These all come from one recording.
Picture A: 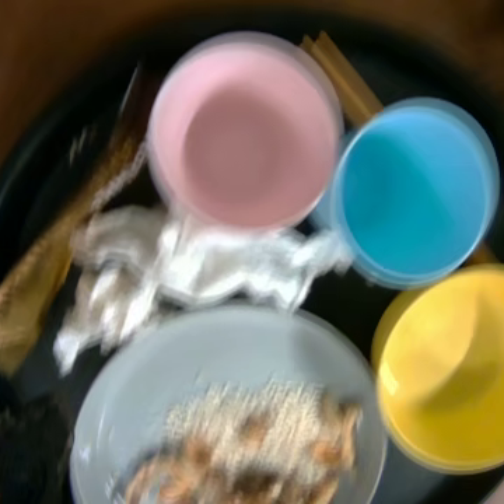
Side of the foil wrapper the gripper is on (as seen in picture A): right
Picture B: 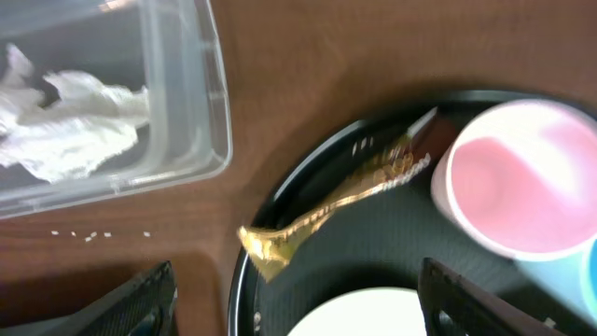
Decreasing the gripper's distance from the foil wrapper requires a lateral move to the right.
